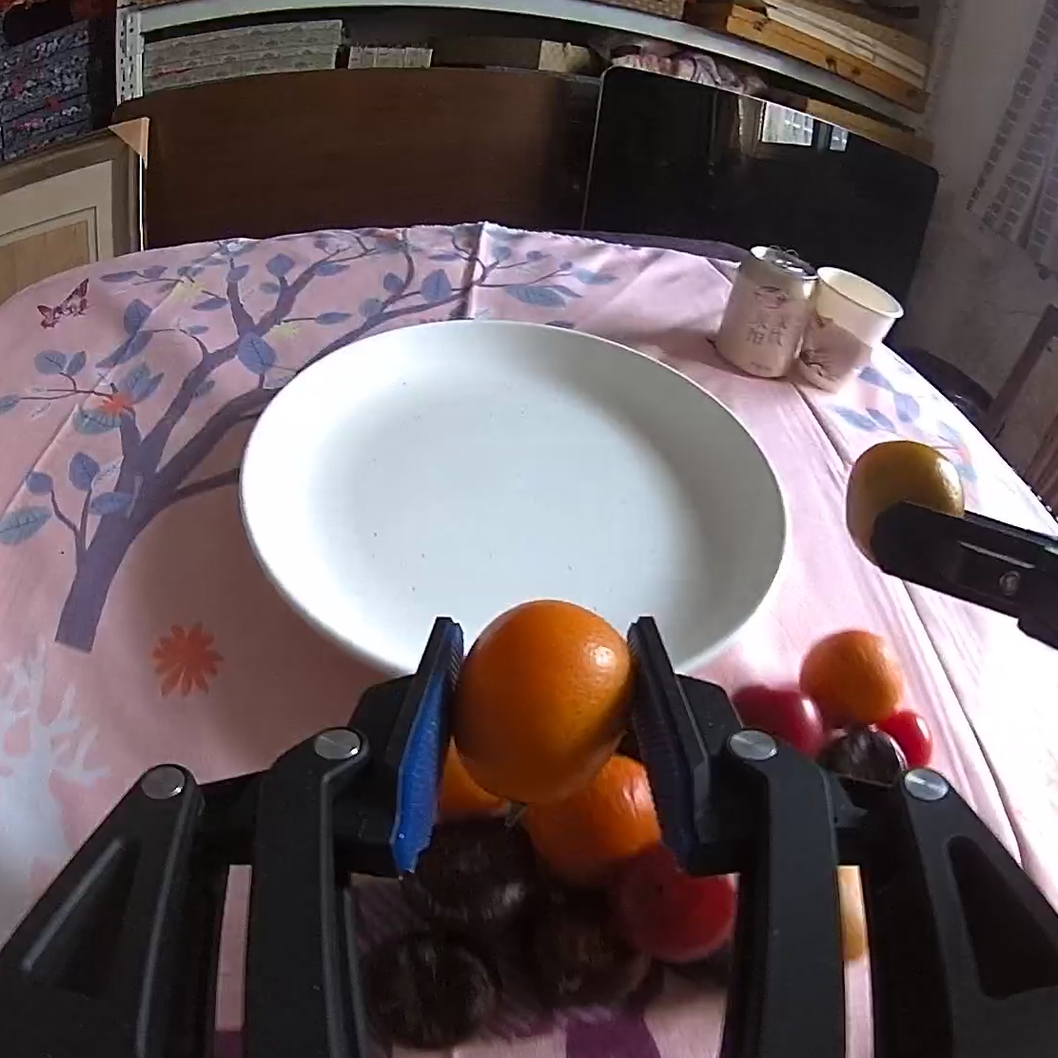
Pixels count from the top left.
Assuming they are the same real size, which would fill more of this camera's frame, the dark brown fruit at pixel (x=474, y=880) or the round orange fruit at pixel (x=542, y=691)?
the round orange fruit

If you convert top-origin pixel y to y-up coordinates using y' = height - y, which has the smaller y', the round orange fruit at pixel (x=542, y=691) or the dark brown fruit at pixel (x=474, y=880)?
the dark brown fruit

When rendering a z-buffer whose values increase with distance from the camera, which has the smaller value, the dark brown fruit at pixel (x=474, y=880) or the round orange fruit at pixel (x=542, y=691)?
the round orange fruit

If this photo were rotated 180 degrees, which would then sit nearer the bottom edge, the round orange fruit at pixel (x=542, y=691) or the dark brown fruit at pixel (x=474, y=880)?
the round orange fruit

